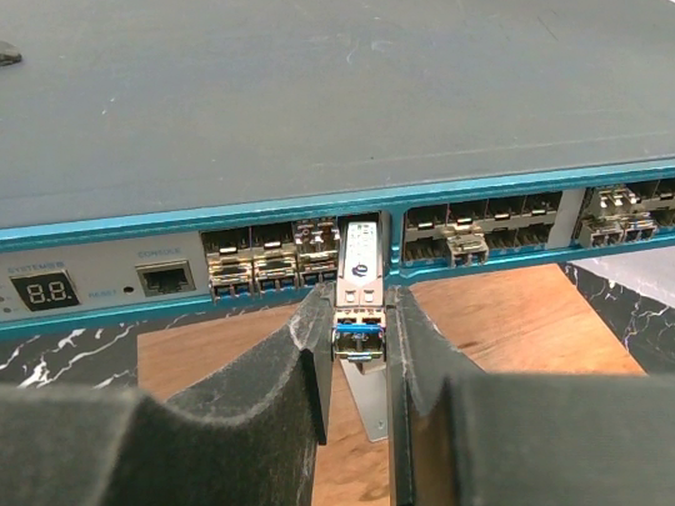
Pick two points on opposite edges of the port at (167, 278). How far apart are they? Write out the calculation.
Physical size ≈ 1.6 cm
Opposite edges: (140, 282), (190, 275)
Apparent size = √((190 - 140)² + (282 - 275)²) = 50 px
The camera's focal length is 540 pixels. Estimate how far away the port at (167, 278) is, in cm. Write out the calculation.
Distance = focal length · physical size / apparent size = 540 · 1.6 / 50 = 17.3 cm
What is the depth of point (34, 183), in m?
0.17
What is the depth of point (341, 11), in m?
0.31
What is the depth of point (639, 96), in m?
0.23
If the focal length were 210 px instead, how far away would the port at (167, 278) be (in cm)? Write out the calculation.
Distance = focal length · physical size / apparent size = 210 · 1.6 / 50 = 6.7 cm
